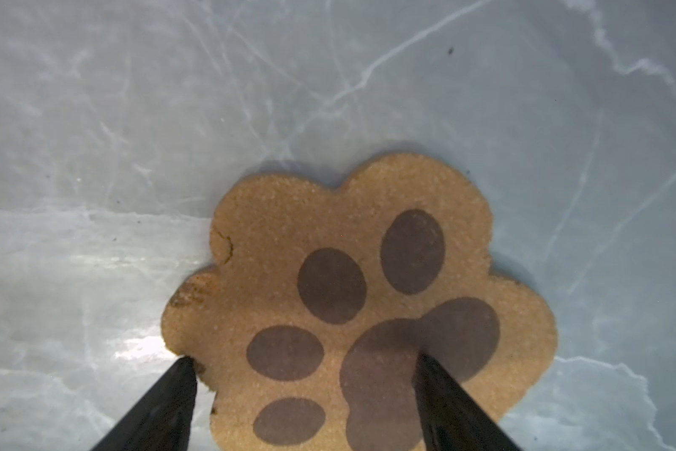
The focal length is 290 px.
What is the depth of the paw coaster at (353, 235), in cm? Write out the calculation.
Real span ≈ 10.1 cm
Opposite edges: (216, 393), (491, 232)
Apparent span = sqrt((491 - 216)^2 + (393 - 232)^2) = 319 px
Depth = focal length * real span / apparent span = 290 * 10.1 / 319 = 9.2 cm
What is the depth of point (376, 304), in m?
0.09
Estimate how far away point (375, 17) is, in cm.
7.5
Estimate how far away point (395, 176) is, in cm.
8.1
